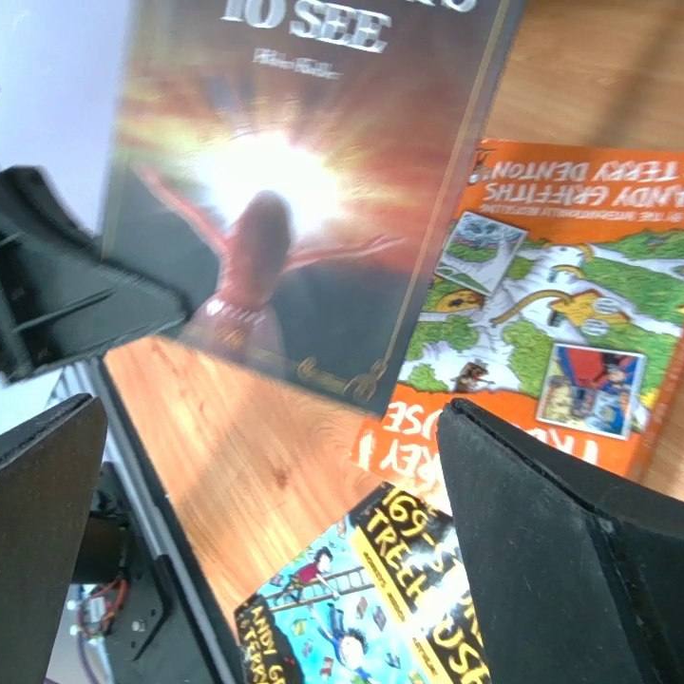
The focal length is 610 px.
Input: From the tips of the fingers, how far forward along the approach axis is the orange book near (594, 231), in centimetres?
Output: 14.5 cm
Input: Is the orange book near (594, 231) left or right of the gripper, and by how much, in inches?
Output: 6.2 in to the right
